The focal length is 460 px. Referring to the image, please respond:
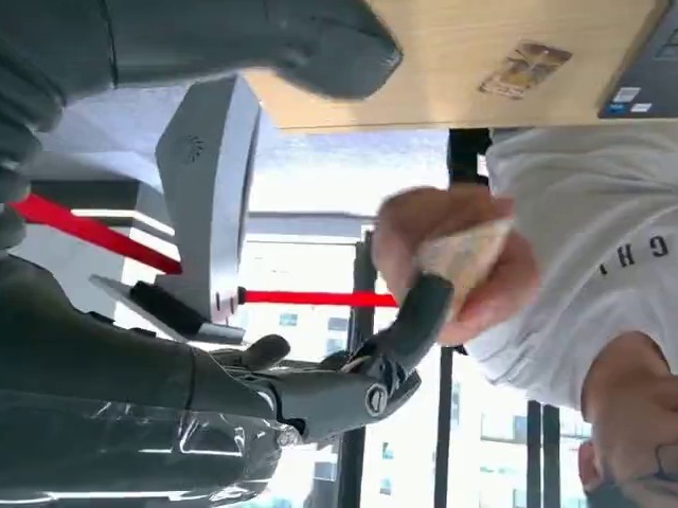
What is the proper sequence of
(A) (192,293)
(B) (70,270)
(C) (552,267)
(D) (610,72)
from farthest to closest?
(B) (70,270)
(A) (192,293)
(C) (552,267)
(D) (610,72)

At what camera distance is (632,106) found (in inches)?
18.83

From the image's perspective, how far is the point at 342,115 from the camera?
1.873 ft

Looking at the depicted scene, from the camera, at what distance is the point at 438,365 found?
3552 millimetres

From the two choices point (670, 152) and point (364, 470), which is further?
point (364, 470)

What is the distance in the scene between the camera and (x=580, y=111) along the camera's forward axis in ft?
1.692

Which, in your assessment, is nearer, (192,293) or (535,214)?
(535,214)

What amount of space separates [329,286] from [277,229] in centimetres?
71.3

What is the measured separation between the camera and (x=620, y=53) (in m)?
0.413

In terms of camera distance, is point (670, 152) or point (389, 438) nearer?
point (670, 152)

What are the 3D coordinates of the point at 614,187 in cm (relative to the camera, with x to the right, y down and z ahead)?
(42.5, -10.2, 70.3)

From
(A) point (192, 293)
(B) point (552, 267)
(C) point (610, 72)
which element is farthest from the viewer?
(A) point (192, 293)

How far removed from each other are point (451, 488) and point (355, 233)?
2.076m

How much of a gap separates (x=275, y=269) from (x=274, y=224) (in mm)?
517

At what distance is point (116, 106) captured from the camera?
2134mm

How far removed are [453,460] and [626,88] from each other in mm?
3426

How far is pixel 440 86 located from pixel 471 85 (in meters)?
0.033

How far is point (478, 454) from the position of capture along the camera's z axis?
11.005ft

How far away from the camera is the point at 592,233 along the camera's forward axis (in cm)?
68.1

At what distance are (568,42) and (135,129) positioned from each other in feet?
7.834

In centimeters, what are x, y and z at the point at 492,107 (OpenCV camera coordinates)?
(17.4, -16.7, 52.1)

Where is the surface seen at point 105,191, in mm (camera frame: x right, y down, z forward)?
(-1644, -444, 3208)

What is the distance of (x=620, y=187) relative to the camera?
2.304ft
